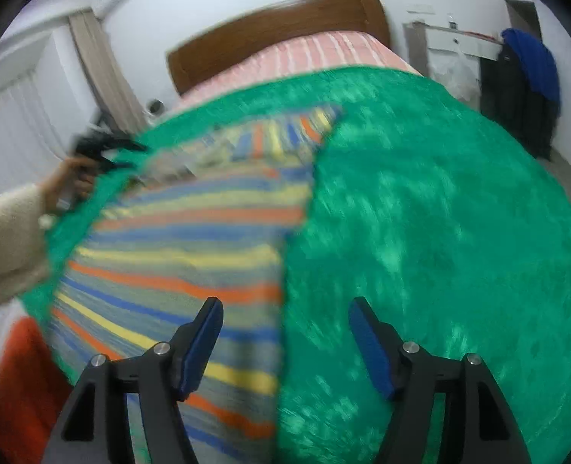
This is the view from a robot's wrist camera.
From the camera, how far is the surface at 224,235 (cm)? The surface at 224,235 sits about 19.7 centimeters away.
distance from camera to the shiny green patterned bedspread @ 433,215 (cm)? 15.9 centimeters from the camera.
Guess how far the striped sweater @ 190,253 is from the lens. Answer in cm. About 19.4 centimeters from the camera.
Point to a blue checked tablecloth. I can't find the blue checked tablecloth in this picture.
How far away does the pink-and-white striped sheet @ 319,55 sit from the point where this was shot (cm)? It's roughly 109.7 centimeters from the lens.
